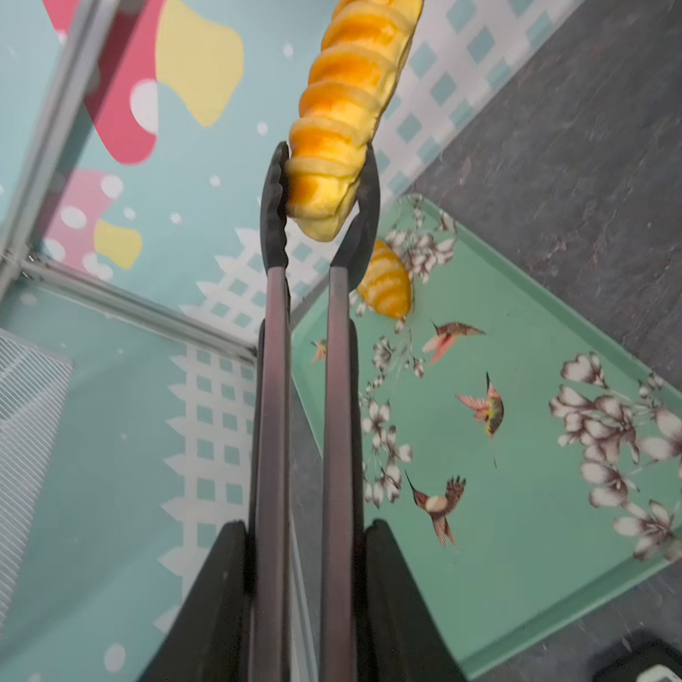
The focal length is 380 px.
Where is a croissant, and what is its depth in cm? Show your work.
Position in the image: (358, 65)
Endpoints: (302, 95), (378, 123)
Size in pixels = √((378 − 302)² + (123 − 95)²) = 81 px
Actual size ≈ 3.5 cm
Distance from the camera = focal length × actual size / size in pixels = 380 × 3.5 / 81 = 16.4 cm
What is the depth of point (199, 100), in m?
0.482
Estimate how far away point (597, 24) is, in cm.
42.1
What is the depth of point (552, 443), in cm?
32.2
